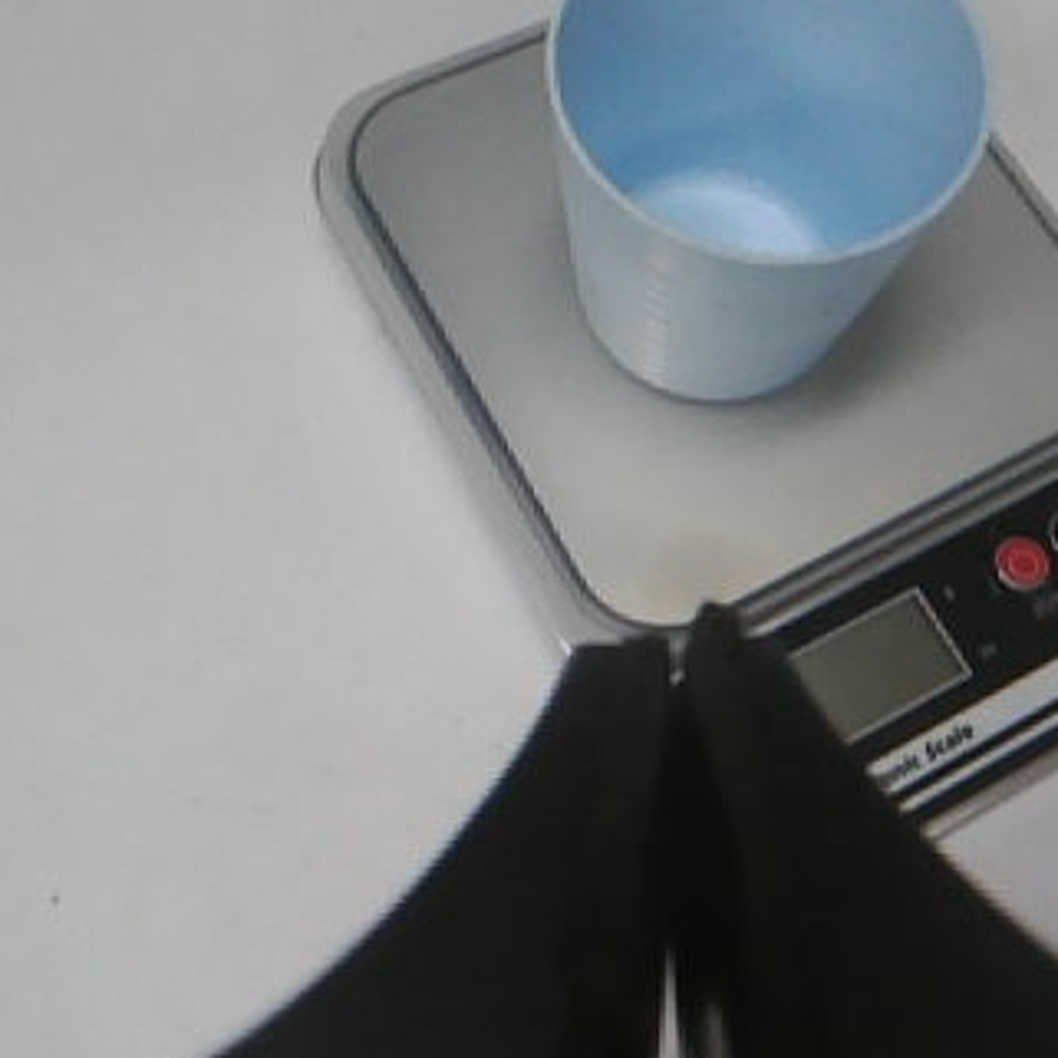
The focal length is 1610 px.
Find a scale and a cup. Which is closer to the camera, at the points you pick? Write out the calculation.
Scale: pixel (987, 545), depth ≈ 34.8 cm
Cup: pixel (759, 60), depth ≈ 31.3 cm
Comparison: 31.3 < 34.8
Closer to the camera: cup
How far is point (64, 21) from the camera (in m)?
0.400
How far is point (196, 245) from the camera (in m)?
0.379
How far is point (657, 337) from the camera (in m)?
0.305
